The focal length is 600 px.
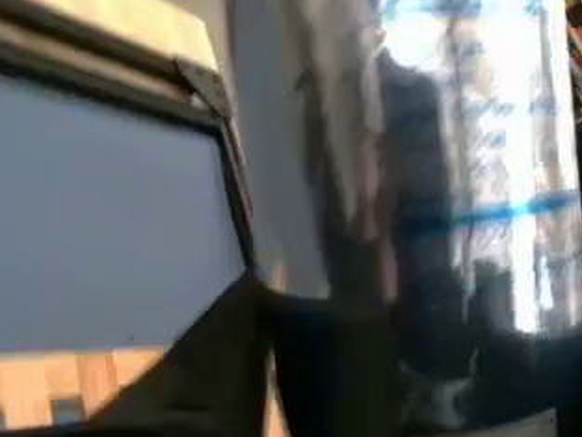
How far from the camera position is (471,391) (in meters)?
0.070

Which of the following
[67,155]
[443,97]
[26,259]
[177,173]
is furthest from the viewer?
[177,173]

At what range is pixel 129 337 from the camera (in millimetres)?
461

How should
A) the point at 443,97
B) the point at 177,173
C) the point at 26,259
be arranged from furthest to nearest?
the point at 177,173, the point at 26,259, the point at 443,97

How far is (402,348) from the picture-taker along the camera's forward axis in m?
0.071

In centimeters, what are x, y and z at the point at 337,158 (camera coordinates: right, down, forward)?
(0.6, -0.7, 7.3)

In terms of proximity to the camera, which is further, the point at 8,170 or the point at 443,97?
the point at 8,170

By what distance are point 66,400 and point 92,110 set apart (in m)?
0.363

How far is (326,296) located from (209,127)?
57.7 cm

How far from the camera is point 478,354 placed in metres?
0.070

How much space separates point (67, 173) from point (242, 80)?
44.5 centimetres

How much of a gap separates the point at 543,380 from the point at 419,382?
0.053 ft

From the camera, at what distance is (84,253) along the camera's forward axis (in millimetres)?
473

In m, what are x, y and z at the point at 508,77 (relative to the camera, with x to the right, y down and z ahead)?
(0.026, -0.017, 0.070)

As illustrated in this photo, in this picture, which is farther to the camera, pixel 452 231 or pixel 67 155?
pixel 67 155

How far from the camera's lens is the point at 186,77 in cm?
62.8

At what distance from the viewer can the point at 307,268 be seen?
0.253 ft

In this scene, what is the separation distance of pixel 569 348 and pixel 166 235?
1.592 ft

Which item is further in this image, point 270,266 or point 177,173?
point 177,173

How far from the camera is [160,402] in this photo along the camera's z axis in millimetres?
70

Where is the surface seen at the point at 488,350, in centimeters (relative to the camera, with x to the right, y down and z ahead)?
(2.4, 1.6, 7.0)

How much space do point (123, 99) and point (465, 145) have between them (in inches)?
21.04

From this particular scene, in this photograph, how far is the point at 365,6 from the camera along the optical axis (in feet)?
0.235
